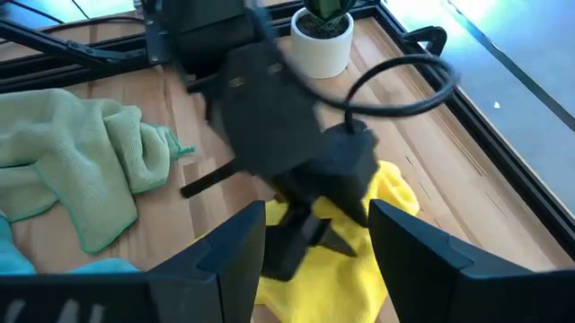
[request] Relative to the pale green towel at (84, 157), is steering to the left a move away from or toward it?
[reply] toward
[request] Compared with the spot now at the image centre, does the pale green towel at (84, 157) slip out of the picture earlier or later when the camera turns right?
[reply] earlier
